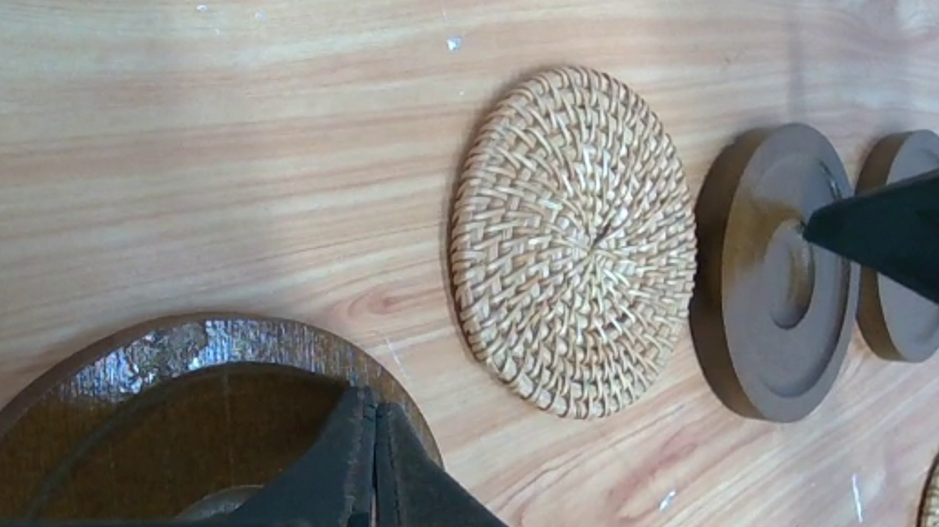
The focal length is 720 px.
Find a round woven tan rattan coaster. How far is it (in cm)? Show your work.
Position in the image: (573, 245)
Edge pixels: (572, 68), (572, 416)
Size in the image = 416 − 68 = 348 px
Real size ≈ 9.7 cm
Depth = focal length × real size / size in the image = 720 × 9.7 / 348 = 20.1 cm
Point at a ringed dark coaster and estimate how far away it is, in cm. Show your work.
Position in the image: (772, 312)
Edge pixels: (768, 418), (784, 127)
Size in the image = √((784 − 768)² + (418 − 127)²) = 291 px
Real size ≈ 10.4 cm
Depth = focal length × real size / size in the image = 720 × 10.4 / 291 = 25.7 cm
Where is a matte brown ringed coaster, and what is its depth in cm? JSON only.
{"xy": [905, 327], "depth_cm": 32.5}
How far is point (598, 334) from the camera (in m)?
0.203
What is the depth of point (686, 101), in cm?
23.4
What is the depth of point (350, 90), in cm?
15.8
